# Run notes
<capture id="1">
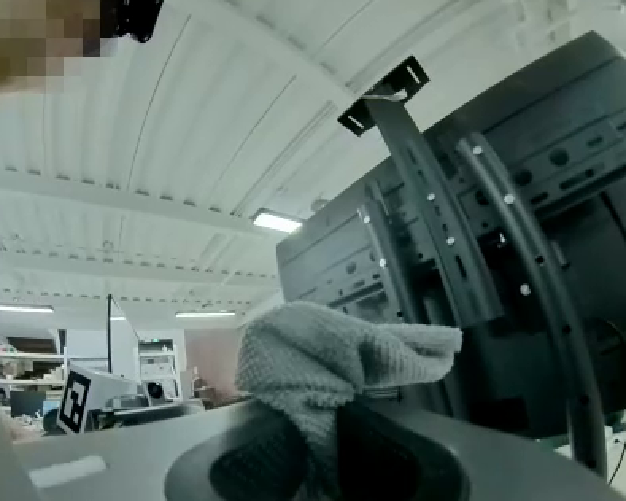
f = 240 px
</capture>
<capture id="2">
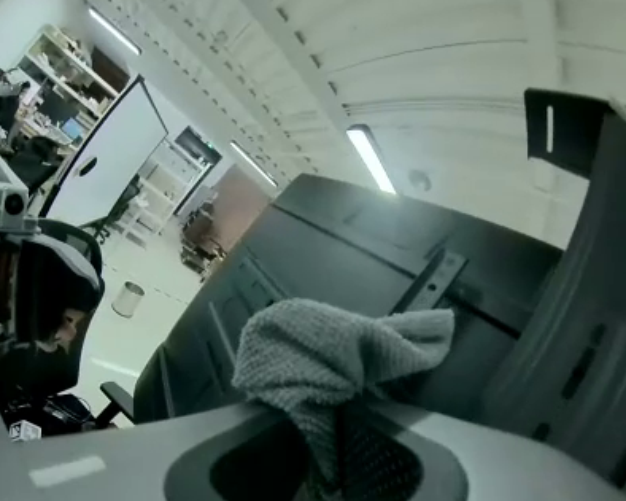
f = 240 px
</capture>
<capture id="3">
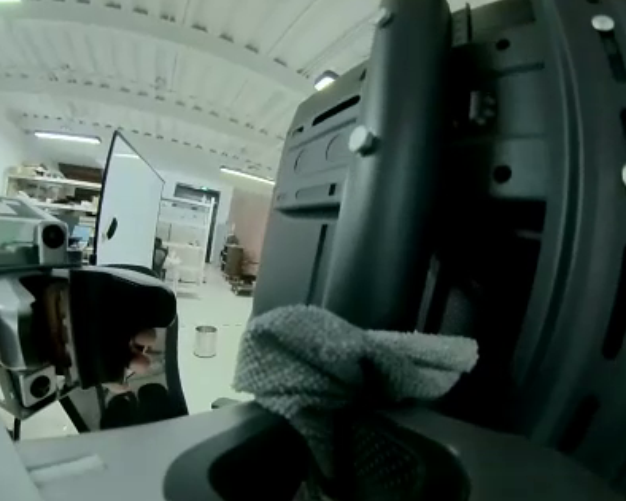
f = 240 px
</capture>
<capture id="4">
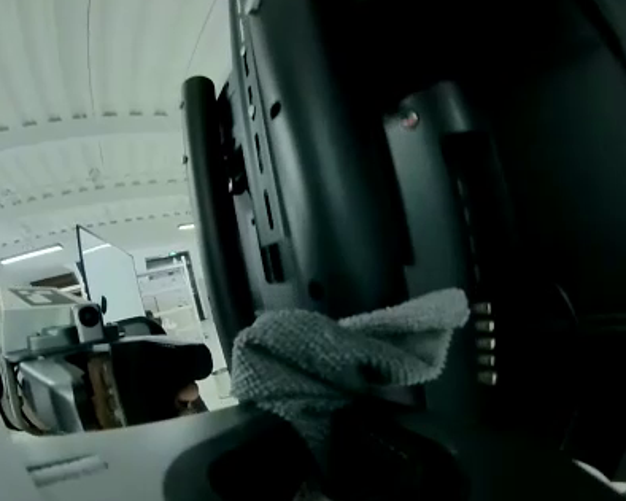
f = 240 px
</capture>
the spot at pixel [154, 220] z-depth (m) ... 4.42
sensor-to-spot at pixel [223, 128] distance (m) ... 0.29
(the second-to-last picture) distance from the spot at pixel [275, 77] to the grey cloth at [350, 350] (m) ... 2.48
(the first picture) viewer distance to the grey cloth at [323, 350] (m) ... 0.09
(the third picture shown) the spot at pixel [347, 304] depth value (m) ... 0.12
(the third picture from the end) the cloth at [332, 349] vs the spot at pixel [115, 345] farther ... spot at pixel [115, 345]
